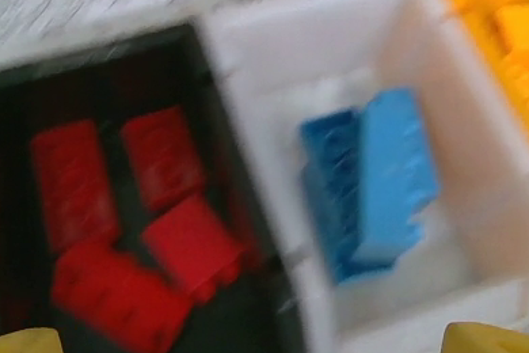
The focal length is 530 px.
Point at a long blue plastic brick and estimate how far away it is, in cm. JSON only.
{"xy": [398, 166], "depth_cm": 22.0}
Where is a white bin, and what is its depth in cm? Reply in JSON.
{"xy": [299, 57], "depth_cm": 29.7}
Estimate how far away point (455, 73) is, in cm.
25.6
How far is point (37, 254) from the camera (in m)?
0.263
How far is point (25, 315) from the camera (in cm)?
22.8
